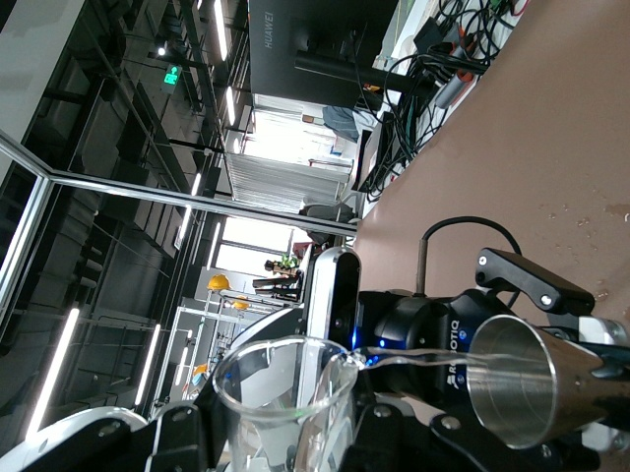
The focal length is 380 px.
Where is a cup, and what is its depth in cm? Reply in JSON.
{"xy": [285, 387], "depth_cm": 15.9}
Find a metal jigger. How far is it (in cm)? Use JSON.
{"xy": [538, 392], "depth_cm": 18.2}
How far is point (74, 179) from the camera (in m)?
1.339
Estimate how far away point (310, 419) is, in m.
0.121
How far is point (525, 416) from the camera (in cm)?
18.2
